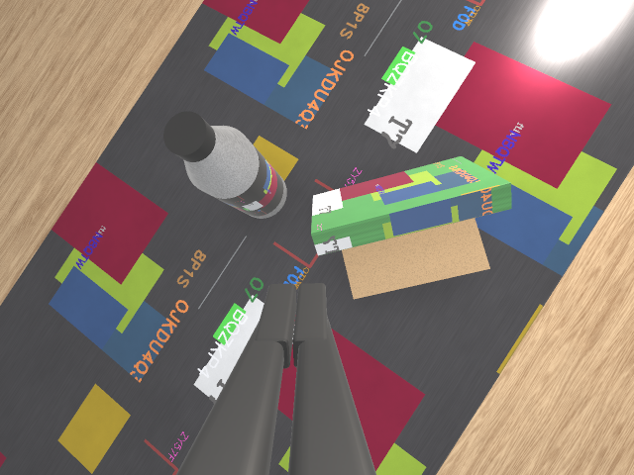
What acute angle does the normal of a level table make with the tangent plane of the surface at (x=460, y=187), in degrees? 33 deg
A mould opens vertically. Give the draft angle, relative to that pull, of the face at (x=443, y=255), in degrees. 90 deg
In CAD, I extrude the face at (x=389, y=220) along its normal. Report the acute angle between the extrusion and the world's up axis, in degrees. 33 deg
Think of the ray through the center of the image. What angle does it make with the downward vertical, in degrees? 11 deg
